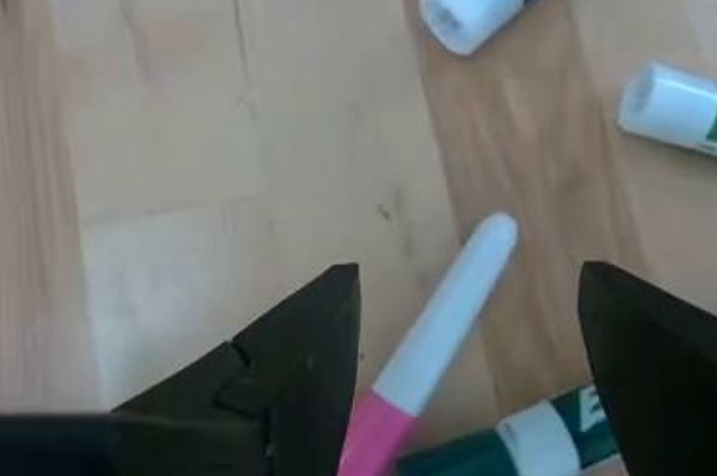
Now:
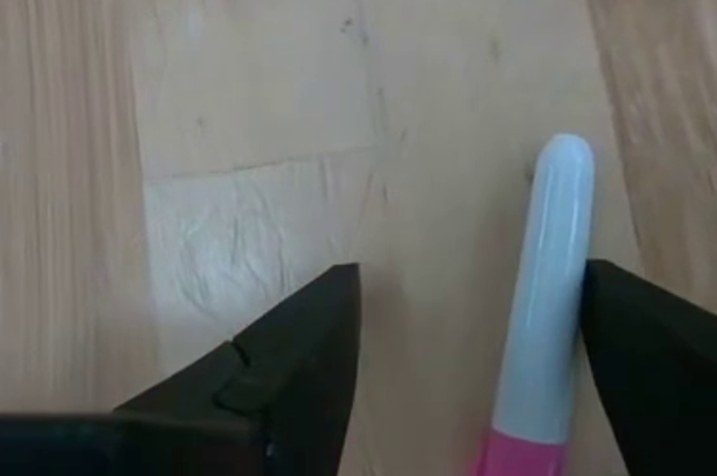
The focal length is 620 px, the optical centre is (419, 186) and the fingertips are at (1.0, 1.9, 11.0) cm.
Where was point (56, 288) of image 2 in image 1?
[10, 315]
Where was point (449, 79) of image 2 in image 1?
[320, 139]
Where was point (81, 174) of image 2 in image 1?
[28, 224]
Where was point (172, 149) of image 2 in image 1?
[102, 200]
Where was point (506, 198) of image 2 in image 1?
[366, 228]
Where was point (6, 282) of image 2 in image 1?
out of view
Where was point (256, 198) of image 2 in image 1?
[173, 236]
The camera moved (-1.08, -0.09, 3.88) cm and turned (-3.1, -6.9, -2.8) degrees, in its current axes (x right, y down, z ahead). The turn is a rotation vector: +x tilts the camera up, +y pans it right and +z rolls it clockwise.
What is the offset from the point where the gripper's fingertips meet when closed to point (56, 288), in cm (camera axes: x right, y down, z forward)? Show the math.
Match in image 1: (10, 315)
Lens distortion: small
With the camera's turn undone = (10, 315) rotated by (3.1, 6.9, 2.8) degrees = (108, 256)
Shift in x = 108 − 56 = 52 px
Pixels from centre = 108 − 419 = -311 px
Depth = (focal length × move right − pixels from centre × move ahead) ÷ shift = (620 × (-1.08) − (-311) × 3.88) ÷ 52 = (-669.6 − (-1206.68)) ÷ 52 = 537.08 ÷ 52 = 10.3 cm
Right of the camera = (x − centre x) × depth ÷ focal length = (56 − 419) × 10.3 ÷ 620 = -6.0 cm
Down from the camera = (y − centre y) × depth ÷ focal length = (288 − 186) × 10.3 ÷ 620 = 1.7 cm
Offset = (right, down, depth) − fingertips = (-6.0, 1.7, 10.3) − (1.0, 1.9, 11.0) = (-7.0, -0.2, -0.7) cm
Between the fingers? no
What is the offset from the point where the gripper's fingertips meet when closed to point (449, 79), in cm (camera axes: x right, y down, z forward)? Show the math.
Match in image 1: (320, 139)
Lens distortion: small
With the camera's turn undone = (320, 139) rotated by (3.1, 6.9, 2.8) degrees = (398, 103)
Shift in x = 398 − 449 = -51 px
Pixels from centre = 398 − 419 = -21 px
Depth = (focal length × move right − pixels from centre × move ahead) ÷ shift = (620 × (-1.08) − (-21) × 3.88) ÷ (-51) = (-669.6 − (-81.48)) ÷ (-51) = -588.12 ÷ (-51) = 11.5 cm
Right of the camera = (x − centre x) × depth ÷ focal length = (449 − 419) × 11.5 ÷ 620 = 0.6 cm
Down from the camera = (y − centre y) × depth ÷ focal length = (79 − 186) × 11.5 ÷ 620 = -2.0 cm
Offset = (right, down, depth) − fingertips = (0.6, -2.0, 11.5) − (1.0, 1.9, 11.0) = (-0.4, -3.9, 0.5) cm
Between the fingers? no
